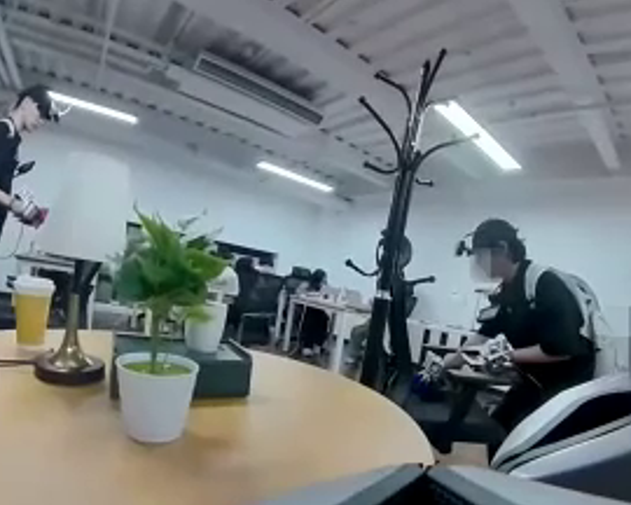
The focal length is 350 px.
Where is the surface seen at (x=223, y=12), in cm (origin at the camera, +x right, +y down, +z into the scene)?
(-74.7, -173.8, 244.9)

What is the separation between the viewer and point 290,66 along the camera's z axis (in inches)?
136.99

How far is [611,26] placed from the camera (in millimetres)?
1655

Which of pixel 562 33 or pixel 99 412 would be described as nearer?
pixel 99 412

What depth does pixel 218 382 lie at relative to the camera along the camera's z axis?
63.4 cm

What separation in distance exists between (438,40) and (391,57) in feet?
1.66

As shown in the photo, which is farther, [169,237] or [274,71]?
[274,71]

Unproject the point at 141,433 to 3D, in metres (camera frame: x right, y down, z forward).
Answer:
(-0.240, 0.228, 0.434)

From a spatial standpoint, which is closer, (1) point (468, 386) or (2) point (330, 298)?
(1) point (468, 386)

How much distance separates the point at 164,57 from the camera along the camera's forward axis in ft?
10.93

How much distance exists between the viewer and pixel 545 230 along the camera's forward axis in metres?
3.39

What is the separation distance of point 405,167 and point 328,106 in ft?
11.21

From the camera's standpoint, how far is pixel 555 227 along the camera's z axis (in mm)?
3302

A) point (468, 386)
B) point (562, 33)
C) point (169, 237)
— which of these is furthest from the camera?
point (562, 33)

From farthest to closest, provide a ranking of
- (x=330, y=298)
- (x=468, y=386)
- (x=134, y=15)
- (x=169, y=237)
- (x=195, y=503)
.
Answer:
(x=330, y=298) > (x=134, y=15) > (x=468, y=386) > (x=169, y=237) > (x=195, y=503)

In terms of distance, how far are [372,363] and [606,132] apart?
2.98 meters

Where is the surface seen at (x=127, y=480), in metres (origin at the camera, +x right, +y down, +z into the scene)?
(-0.227, 0.246, 0.353)

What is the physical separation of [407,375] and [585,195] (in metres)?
3.28

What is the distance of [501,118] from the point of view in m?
3.30

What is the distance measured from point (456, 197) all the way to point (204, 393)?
4.42 m

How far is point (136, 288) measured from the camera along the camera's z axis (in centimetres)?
46.1

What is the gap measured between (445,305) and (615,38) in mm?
3425

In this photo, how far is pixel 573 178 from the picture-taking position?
3201 millimetres
